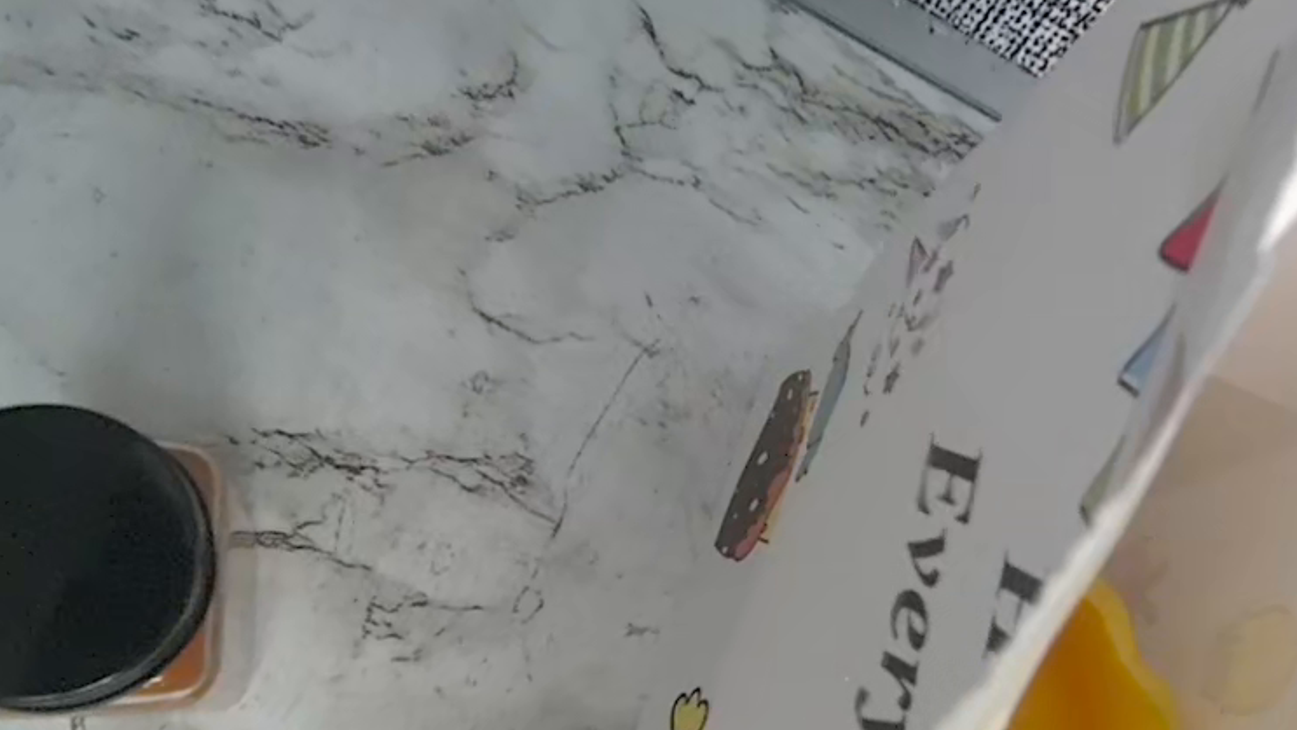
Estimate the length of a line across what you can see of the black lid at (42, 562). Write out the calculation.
Physical size ≈ 4.2 cm
Opposite edges: (42, 406), (42, 709)
Size in the image = 709 − 406 = 303 px
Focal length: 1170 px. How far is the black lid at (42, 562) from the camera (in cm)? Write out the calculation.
Depth = focal length × physical size ÷ size in the image = 1170 × 4.2 ÷ 303 = 16.2 cm
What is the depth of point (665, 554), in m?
0.314
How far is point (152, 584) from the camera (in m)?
0.177
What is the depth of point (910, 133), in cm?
36.6
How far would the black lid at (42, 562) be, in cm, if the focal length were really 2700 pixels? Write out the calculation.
Depth = focal length × physical size ÷ size in the image = 2700 × 4.2 ÷ 303 = 37.4 cm
